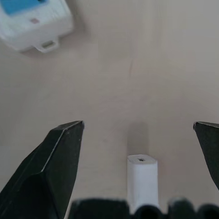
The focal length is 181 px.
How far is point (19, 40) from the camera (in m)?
0.14
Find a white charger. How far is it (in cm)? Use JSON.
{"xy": [142, 180], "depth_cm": 15.7}
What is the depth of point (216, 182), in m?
0.08
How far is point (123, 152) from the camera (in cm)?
18.6
